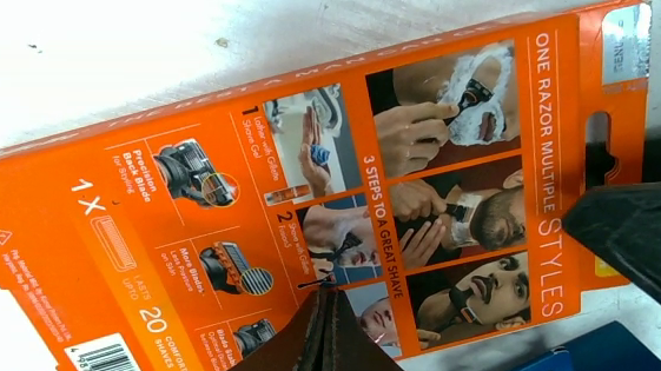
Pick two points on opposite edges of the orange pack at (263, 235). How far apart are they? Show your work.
Real size ≈ 19.1 cm
Edge pixels: (17, 299), (643, 139)
Size in the image = √((643 - 17)² + (299 - 139)²) = 646 px
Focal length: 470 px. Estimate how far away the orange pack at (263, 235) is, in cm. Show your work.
Depth = focal length · real size / size in the image = 470 · 19.1 / 646 = 13.9 cm
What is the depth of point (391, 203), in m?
0.135
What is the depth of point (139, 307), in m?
0.141
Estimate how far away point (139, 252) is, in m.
0.133
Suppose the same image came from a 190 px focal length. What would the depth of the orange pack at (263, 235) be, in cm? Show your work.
Depth = focal length · real size / size in the image = 190 · 19.1 / 646 = 5.6 cm
